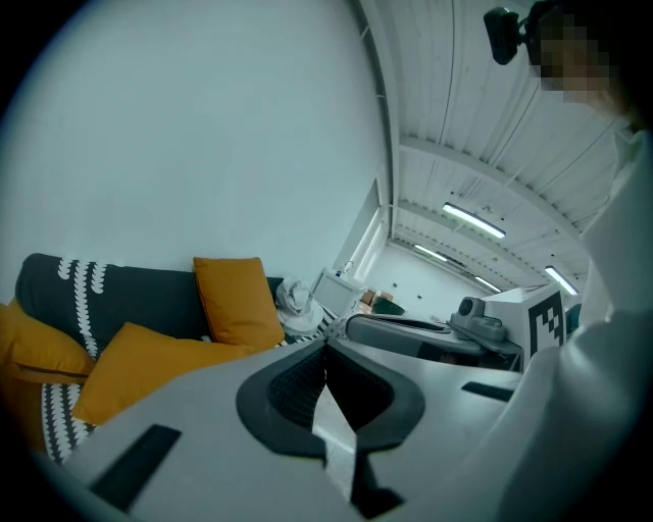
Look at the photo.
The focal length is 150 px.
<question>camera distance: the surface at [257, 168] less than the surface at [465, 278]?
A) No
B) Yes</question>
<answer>B</answer>
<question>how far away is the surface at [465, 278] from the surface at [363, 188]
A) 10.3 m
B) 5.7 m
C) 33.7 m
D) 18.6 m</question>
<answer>B</answer>
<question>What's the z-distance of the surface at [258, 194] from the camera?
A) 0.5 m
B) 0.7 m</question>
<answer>B</answer>
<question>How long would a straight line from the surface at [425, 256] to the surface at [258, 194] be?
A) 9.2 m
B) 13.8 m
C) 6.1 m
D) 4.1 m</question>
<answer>C</answer>
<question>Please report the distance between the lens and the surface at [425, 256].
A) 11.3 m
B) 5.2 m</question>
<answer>B</answer>
